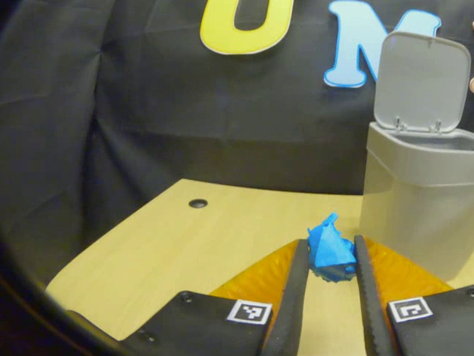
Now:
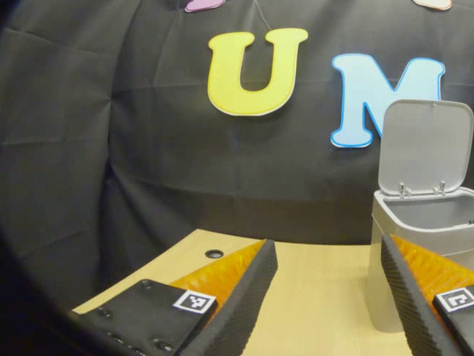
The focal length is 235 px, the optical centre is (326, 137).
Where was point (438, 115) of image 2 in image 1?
[435, 52]
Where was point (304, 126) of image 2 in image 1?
[297, 67]
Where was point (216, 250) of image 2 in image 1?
[200, 199]
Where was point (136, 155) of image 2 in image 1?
[123, 105]
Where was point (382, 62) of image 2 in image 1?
[379, 10]
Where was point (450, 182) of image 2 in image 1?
[446, 122]
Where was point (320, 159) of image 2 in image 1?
[312, 100]
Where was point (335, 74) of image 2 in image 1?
[331, 18]
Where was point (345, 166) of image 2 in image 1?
[338, 106]
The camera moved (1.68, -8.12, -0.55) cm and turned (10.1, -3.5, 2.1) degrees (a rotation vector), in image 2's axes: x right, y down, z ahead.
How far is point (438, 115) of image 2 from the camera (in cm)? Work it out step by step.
In image 1: (435, 52)
Lens distortion: too large to triangulate
Estimated depth ≈ 50.6 cm
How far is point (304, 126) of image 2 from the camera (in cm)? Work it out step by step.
In image 1: (297, 67)
Lens distortion: too large to triangulate
Estimated depth ≈ 75.2 cm
